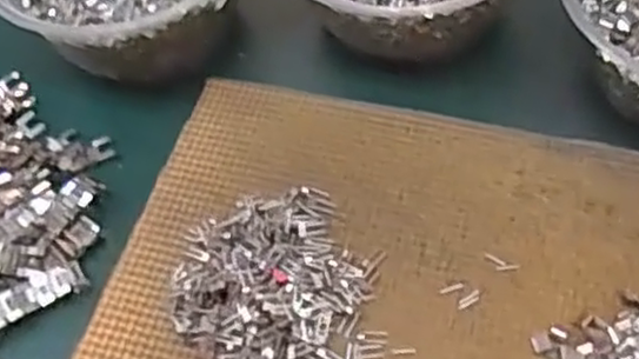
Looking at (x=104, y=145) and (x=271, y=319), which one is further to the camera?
(x=104, y=145)

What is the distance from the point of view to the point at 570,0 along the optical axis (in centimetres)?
35.5

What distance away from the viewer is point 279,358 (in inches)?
13.04

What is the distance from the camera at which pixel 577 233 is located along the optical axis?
13.83 inches

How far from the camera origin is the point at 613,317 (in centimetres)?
32.5

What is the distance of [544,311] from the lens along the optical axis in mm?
331

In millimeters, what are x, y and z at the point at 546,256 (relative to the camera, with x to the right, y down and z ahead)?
(96, 32, 347)

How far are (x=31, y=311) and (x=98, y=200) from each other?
0.06 meters

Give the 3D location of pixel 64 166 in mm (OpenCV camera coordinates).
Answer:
(-120, -7, 404)

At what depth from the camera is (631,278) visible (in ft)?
1.10

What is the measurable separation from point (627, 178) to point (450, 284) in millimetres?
96

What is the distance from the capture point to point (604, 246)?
346 millimetres

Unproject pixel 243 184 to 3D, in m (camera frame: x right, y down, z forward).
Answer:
(-0.035, 0.002, 0.384)

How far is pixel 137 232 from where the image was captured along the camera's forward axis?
376 mm

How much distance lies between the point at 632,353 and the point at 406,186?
120mm

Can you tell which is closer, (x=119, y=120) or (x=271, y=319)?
(x=271, y=319)

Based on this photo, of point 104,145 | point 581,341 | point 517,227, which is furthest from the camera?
point 104,145

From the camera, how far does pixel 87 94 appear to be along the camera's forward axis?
1.445ft

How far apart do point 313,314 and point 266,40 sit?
0.562 feet

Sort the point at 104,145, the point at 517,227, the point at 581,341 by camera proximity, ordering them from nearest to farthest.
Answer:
the point at 581,341 < the point at 517,227 < the point at 104,145

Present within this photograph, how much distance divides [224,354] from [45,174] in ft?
0.43

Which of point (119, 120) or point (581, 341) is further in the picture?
point (119, 120)

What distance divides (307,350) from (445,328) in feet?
0.18
